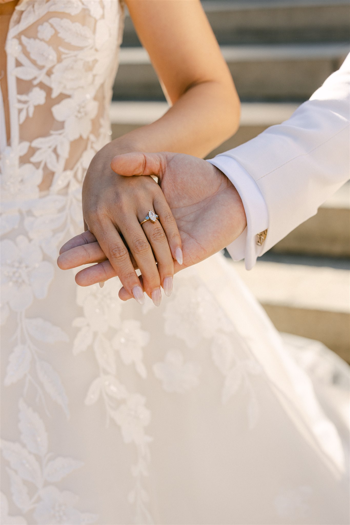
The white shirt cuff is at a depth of 66 cm.
